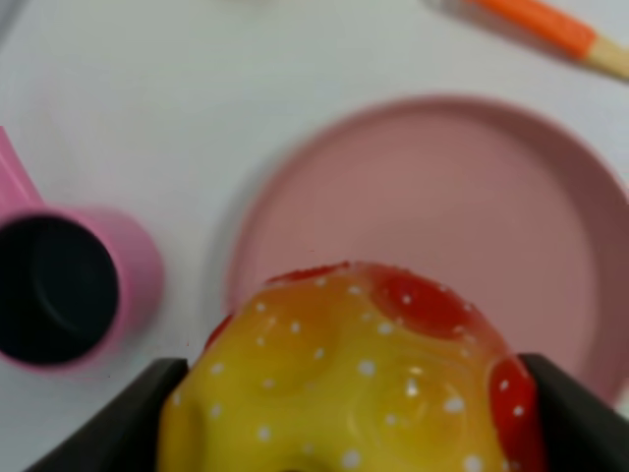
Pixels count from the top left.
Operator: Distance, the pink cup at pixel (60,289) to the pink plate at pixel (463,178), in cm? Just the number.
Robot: 20.6
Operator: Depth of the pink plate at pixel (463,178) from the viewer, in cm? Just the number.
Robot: 28.4
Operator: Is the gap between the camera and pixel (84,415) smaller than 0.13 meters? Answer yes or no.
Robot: No.
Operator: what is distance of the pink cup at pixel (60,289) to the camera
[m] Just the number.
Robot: 0.300
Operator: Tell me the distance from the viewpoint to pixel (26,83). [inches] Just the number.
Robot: 12.0
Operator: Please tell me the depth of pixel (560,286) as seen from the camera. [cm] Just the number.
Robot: 28.1
